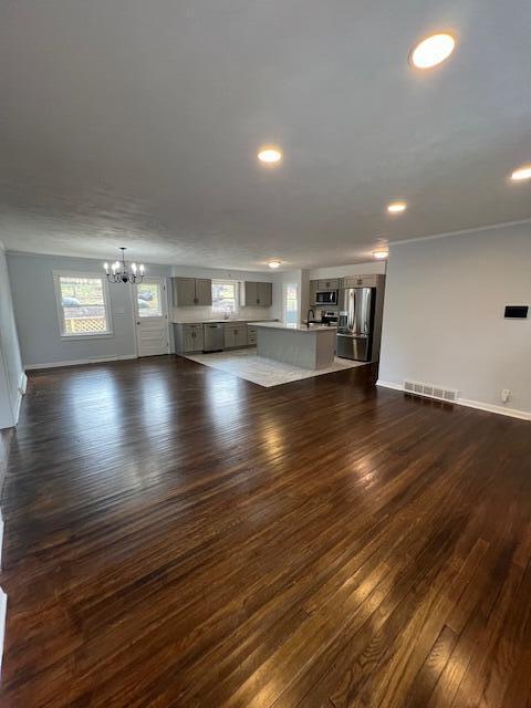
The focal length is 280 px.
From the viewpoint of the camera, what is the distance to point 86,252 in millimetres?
5848

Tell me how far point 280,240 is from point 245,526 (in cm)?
408

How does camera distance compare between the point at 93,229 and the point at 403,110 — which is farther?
the point at 93,229

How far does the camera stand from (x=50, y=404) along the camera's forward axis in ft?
14.1

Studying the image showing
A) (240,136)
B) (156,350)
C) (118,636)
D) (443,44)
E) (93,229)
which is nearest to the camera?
(443,44)

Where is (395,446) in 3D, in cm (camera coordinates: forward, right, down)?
(306, 140, 99)

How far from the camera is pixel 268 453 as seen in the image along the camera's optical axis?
9.66ft

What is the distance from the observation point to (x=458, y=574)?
163 centimetres

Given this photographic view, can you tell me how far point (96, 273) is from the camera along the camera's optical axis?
6777 millimetres

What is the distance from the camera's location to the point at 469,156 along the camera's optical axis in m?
1.96

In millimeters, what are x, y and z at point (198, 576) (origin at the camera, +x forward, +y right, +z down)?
(1623, -381, 1270)

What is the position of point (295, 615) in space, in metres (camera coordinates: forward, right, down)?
(1.41, 0.15, 1.30)

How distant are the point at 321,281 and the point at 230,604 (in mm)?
8056

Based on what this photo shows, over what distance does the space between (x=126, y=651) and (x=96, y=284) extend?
722cm

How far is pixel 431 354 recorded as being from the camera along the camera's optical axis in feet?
15.0

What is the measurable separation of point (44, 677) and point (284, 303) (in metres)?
9.23

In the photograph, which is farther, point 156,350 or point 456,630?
point 156,350

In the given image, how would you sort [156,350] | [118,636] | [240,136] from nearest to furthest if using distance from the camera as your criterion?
[118,636], [240,136], [156,350]

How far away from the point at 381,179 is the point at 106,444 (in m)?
3.70

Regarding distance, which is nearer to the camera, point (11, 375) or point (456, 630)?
point (456, 630)

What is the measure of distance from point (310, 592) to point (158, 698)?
30.7 inches

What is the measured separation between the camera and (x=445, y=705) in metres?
1.09

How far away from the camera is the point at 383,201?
9.37ft
